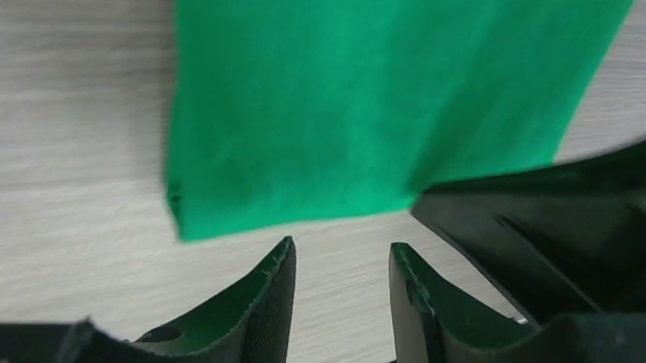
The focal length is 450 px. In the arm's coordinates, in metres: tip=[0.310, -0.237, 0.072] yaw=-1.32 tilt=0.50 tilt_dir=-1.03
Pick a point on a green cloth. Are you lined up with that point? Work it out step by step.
Green cloth: pixel (375, 55)
Going straight down, the gripper lands at: (291, 165)
Gap right in the picture ≈ 0.038 m
Gap up in the picture ≈ 0.036 m
Picture right, in the arm's axes = (cos(yaw), sin(yaw)) = (cos(-1.32), sin(-1.32)) = (0.248, -0.969)
Picture up, in the arm's axes = (-sin(yaw), cos(yaw)) = (0.969, 0.248)
Move = gap right · picture right + gap up · picture up = 0.038 · (0.248, -0.969) + 0.036 · (0.969, 0.248) = (0.044, -0.028) m
New position = tip + move = (0.310, -0.237) + (0.044, -0.028) = (0.354, -0.265) m
Length of the move = √(0.044² + (-0.028)²) = 0.052 m
Lined up (within 0.02 m)? 0.052 ≥ 0.02, so no
